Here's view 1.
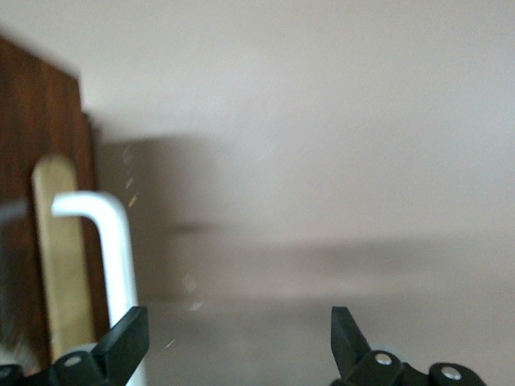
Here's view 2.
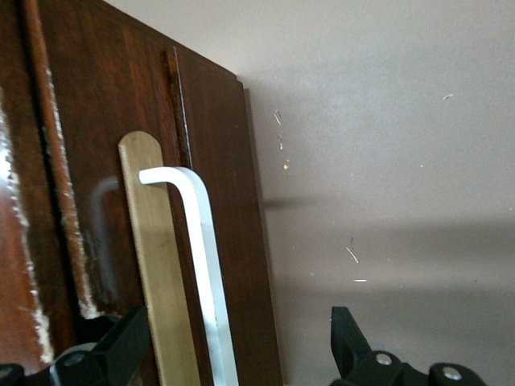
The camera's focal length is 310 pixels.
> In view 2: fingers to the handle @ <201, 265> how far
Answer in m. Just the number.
0.035
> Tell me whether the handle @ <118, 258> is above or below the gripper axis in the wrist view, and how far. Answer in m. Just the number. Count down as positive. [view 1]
-0.031
